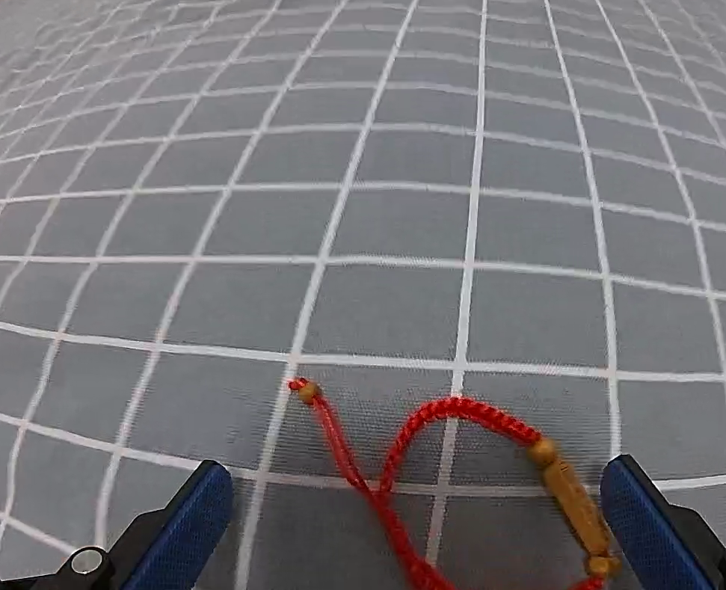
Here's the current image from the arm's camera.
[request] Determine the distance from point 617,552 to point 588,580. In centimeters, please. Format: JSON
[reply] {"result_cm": 1.1}
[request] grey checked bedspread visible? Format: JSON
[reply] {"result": true}
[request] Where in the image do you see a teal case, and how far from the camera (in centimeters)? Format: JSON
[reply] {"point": null, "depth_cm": null}
